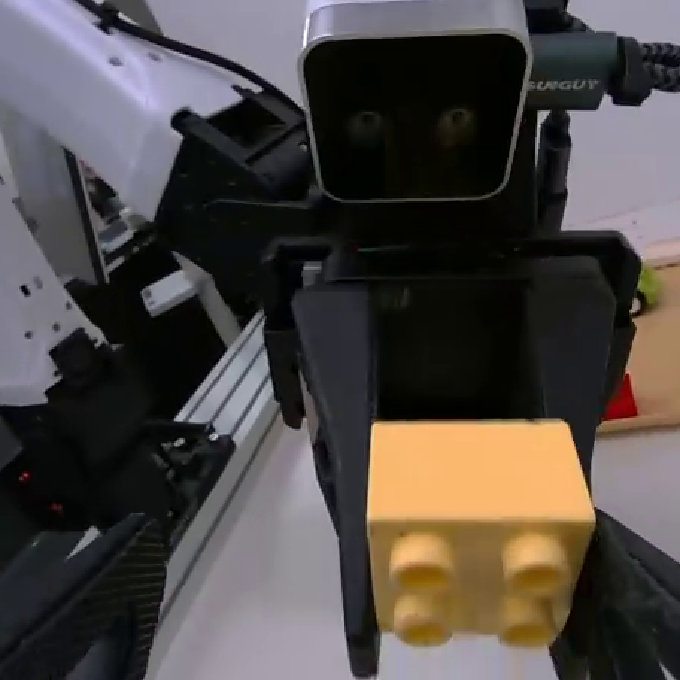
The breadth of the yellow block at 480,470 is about 3.2 centimeters.
